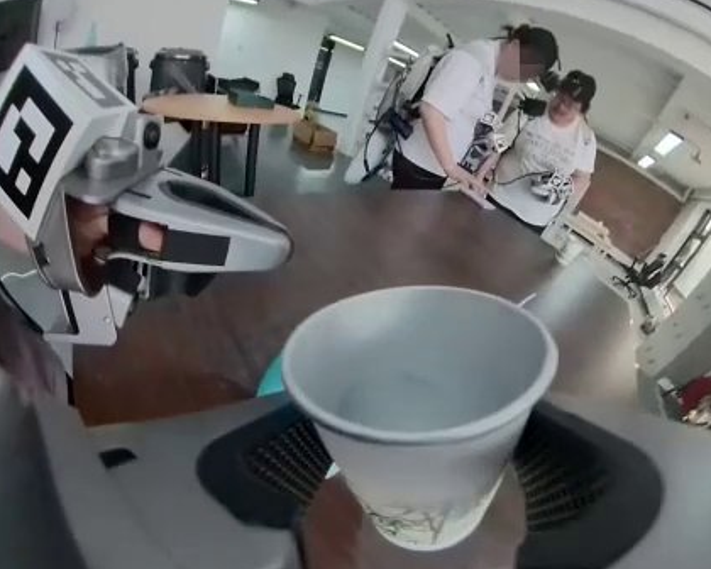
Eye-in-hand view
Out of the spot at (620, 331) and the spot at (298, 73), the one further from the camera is the spot at (298, 73).
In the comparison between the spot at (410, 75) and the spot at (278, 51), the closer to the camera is the spot at (410, 75).
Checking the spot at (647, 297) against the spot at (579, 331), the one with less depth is the spot at (579, 331).
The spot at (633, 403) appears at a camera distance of 27.1cm.
